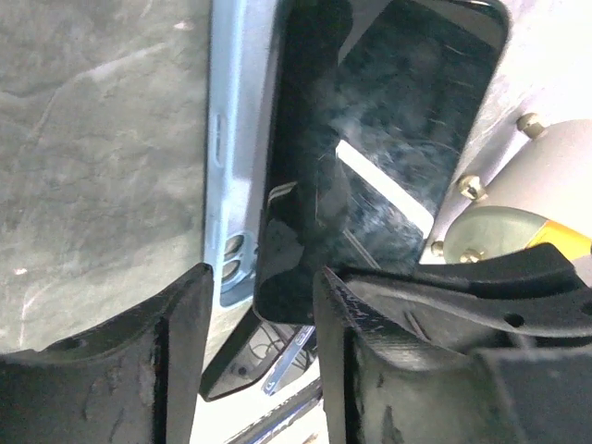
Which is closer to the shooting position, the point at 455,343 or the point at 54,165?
the point at 54,165

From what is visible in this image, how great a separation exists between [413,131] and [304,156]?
1.56 inches

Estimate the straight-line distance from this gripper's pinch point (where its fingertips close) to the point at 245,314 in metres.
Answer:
0.107

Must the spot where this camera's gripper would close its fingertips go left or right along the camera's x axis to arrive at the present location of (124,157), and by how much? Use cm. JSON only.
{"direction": "left", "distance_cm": 3.8}

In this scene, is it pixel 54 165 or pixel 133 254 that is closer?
pixel 54 165

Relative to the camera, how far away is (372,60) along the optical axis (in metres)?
0.131

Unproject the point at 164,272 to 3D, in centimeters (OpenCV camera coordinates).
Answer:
(-5.5, 2.1, 16.3)

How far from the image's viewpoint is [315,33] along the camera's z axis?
0.409ft

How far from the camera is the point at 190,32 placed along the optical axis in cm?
10.8

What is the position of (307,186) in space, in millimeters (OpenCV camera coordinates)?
(4, -14, 155)

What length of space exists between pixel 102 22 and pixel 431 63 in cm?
9.9

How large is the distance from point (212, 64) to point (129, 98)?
27 mm

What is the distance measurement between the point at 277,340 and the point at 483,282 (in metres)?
0.154

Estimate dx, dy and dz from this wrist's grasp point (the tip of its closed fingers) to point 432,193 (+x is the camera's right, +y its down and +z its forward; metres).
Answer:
(0.066, -0.029, 0.011)

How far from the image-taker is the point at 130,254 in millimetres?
143

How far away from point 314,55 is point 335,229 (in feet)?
0.227

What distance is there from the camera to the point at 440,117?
142mm

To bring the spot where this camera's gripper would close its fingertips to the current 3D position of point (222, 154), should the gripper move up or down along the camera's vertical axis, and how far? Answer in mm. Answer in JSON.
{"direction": "up", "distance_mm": 42}

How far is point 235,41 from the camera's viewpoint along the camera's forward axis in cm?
11.3

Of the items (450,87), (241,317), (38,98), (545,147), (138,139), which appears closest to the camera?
(38,98)

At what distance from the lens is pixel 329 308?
10.2cm

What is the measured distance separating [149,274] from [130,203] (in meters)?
0.040

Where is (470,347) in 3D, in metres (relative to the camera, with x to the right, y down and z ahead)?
(0.081, 0.059, 0.189)

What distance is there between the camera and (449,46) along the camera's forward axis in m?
0.130

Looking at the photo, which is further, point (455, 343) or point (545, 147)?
point (545, 147)

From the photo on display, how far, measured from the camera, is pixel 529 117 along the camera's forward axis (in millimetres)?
492

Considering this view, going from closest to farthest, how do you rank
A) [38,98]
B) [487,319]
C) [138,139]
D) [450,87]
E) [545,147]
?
1. [38,98]
2. [138,139]
3. [450,87]
4. [487,319]
5. [545,147]
